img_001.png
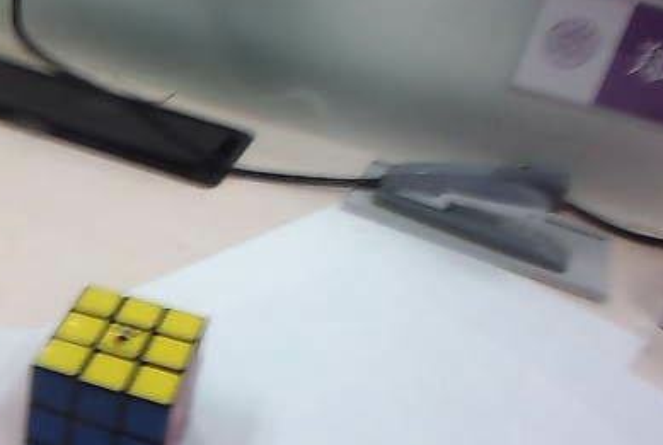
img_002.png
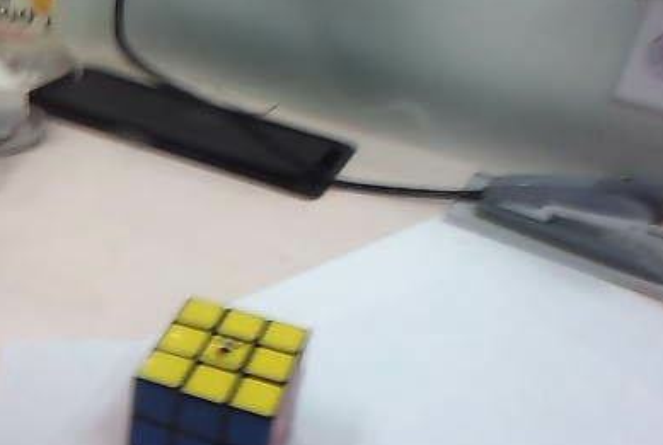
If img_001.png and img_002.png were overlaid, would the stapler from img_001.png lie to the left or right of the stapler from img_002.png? Left.
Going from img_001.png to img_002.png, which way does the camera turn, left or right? Left.
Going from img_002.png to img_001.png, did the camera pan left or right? Right.
